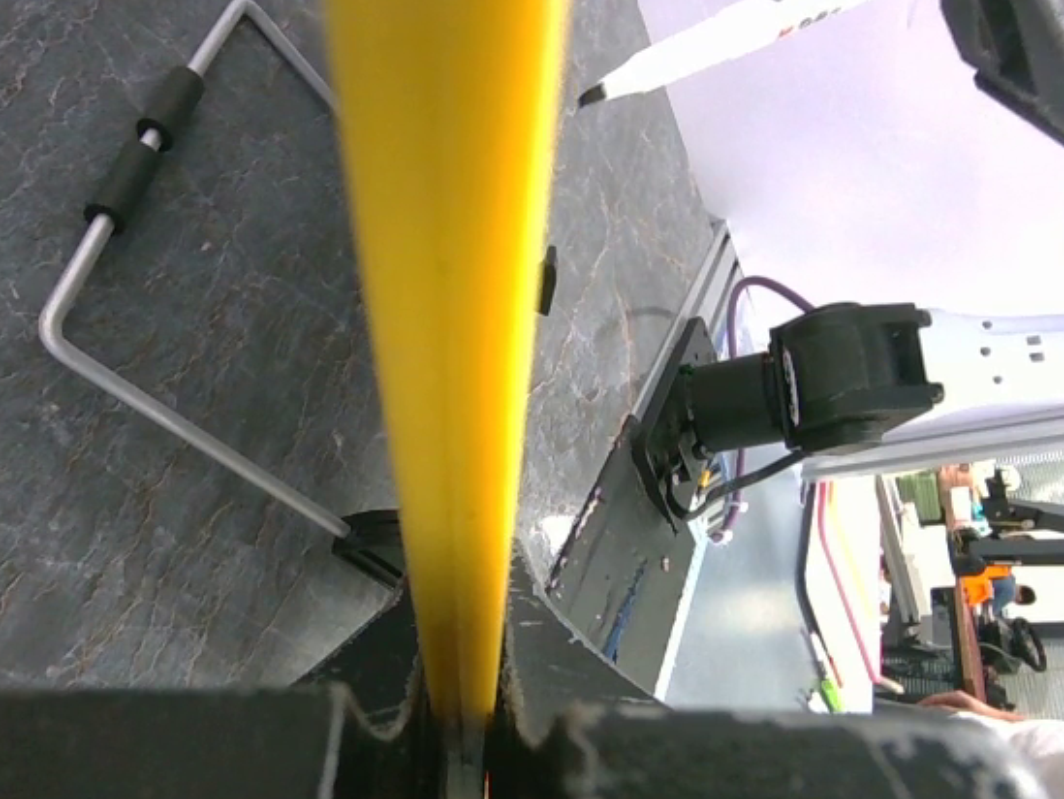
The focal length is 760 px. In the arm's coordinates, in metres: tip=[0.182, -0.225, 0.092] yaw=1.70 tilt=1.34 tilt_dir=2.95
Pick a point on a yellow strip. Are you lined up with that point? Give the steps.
Yellow strip: at (446, 76)
Where the gripper would land, going straight down: (192, 596)
Gap right in the image: about -0.096 m (as if seen from straight overhead; perspective puts the point's pixel right of the landing spot)
Gap up in the image: about -0.001 m
Image right, in the arm's axes = (cos(yaw), sin(yaw)) = (cos(1.70), sin(1.70)) = (-0.129, 0.992)
Image up, in the arm's axes = (-sin(yaw), cos(yaw)) = (-0.992, -0.129)
Move = gap right * image right + gap up * image up = -0.096 * (-0.129, 0.992) + (-0.001) * (-0.992, -0.129) = (0.013, -0.095) m
Goal = tip + move = (0.182, -0.225) + (0.013, -0.095) = (0.195, -0.320) m
Length of the move = sqrt(0.013^2 + (-0.095)^2) = 0.096 m
Lined up (within 0.02 m)? 0.096 >= 0.02, so no
